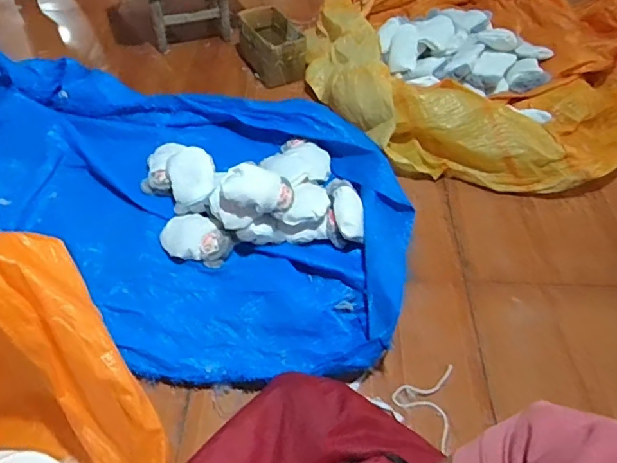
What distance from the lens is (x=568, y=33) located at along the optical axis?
1.55 meters

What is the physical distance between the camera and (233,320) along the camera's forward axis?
1069 millimetres

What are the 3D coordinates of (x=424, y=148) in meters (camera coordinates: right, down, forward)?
(0.330, -0.238, 1.373)

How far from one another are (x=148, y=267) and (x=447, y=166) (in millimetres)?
821

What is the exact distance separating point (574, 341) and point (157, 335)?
89.1 cm

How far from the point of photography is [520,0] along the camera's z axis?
171.5cm

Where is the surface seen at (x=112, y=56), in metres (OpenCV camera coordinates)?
(-0.697, -0.623, 1.664)

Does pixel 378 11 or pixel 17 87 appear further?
pixel 378 11

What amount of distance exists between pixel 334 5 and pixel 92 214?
1020 mm

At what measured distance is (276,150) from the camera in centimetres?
137.8

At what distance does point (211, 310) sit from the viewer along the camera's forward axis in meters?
1.09

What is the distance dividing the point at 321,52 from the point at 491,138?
628 mm

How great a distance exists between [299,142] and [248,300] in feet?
1.57

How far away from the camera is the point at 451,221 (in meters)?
1.27

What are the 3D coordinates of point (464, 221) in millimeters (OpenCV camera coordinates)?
(402, -29, 1266)

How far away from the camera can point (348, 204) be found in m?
1.18

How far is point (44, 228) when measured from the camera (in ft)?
3.92

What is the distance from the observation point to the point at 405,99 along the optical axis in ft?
4.24

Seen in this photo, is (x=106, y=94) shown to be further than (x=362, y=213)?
Yes

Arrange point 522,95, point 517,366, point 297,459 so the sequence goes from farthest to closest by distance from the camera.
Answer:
1. point 522,95
2. point 517,366
3. point 297,459

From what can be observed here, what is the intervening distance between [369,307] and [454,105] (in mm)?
593

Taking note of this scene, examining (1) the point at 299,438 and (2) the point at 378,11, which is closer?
(1) the point at 299,438

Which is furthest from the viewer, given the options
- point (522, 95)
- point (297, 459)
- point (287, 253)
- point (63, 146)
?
point (522, 95)
